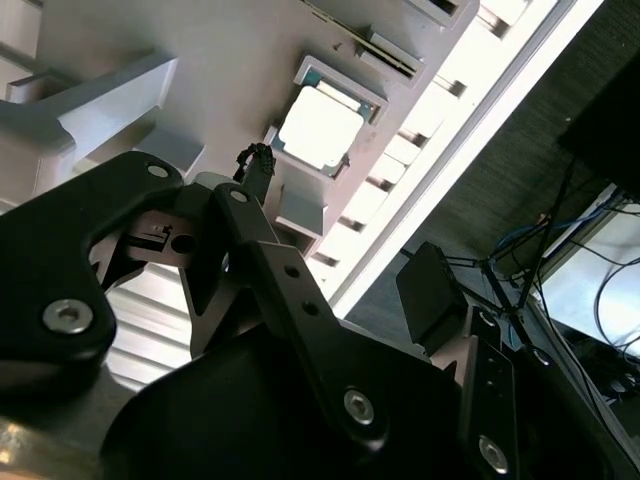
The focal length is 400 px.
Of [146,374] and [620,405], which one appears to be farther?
[620,405]

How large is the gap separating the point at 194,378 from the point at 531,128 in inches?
49.66

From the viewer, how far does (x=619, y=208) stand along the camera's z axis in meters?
1.04

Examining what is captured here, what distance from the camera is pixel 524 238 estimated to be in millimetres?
1185

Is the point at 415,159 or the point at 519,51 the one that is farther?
the point at 415,159

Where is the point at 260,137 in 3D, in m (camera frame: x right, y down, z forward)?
(-0.039, -0.067, 0.265)

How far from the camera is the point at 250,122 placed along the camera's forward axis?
0.26m

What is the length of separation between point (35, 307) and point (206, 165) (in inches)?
8.99

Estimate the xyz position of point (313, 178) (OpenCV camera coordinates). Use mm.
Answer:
(-4, -41, 281)

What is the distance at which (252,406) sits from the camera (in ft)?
0.21

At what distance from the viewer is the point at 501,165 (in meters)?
1.18

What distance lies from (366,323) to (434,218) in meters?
0.52

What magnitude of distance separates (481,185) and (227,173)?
3.601 feet

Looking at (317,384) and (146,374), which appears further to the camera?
(146,374)

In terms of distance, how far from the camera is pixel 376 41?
0.690 feet

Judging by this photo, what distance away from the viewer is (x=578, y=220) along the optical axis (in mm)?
981

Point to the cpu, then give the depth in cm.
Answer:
(320,129), 24.5 cm

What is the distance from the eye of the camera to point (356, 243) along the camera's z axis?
0.32m
